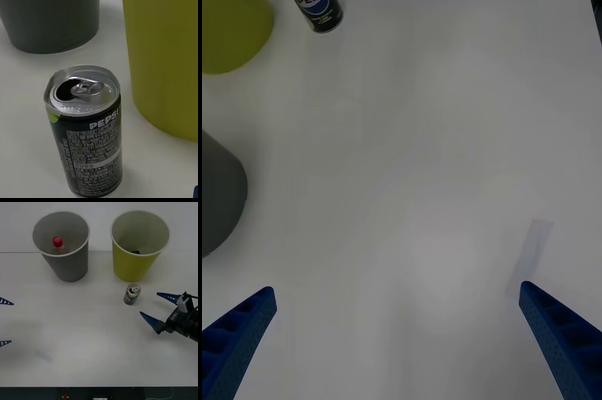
Distance between the can near (85, 132) and the point at (148, 159) please
(Unit: centimetres) Return JSON.
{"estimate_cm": 10.9}
What is the depth value of the can near (85, 132) in centimetres? Return JSON.
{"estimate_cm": 17.1}
Give me the depth of the point at (33, 14). (Unit: centimetres) Return JSON.
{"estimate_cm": 38.1}
the depth at the point at (148, 159) in centimetres? Return JSON.
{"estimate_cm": 25.7}
Using depth, how far is the point at (64, 105) from the point at (117, 171) in centimetres? Return JSON.
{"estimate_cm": 8.2}
Which object, the point at (36, 111) or the point at (78, 161), has more distance to the camera? Return JSON.
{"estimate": "point at (36, 111)"}
From the camera, how far is the point at (64, 105) in centimetres? Return JSON.
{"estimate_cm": 17.1}
Any idea how far the point at (36, 111) is from the point at (89, 183) in centimetres? Return JSON.
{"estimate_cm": 13.9}
